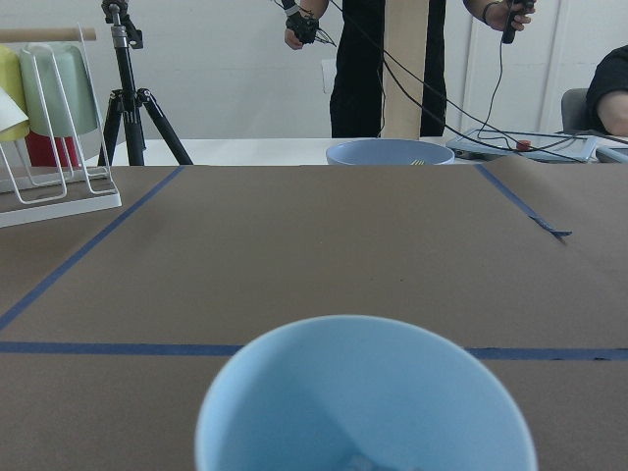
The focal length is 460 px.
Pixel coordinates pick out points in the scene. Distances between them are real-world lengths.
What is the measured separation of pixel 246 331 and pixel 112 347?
0.078m

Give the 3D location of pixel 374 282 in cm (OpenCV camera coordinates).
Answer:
(4.3, 3.2, 32.9)

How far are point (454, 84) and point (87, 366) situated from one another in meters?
2.455

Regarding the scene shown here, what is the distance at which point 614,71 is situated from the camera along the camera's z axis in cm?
132.2

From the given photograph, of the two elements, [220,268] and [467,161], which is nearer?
[220,268]

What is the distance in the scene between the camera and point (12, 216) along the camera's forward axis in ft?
1.433

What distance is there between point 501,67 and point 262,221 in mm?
2311

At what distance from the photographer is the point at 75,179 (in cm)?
55.9

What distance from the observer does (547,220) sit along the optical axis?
430 millimetres

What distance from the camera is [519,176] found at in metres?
0.556

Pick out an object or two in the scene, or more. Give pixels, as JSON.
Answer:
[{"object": "cup", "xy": [363, 403]}]

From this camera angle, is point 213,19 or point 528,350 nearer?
point 528,350

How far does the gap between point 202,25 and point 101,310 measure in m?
2.292

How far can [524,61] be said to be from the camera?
2.328m

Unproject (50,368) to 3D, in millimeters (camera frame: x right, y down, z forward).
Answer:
(-145, 71, 249)

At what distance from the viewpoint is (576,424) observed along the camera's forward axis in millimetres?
208

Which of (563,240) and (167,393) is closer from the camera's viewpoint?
(167,393)

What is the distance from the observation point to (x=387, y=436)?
18.9 cm
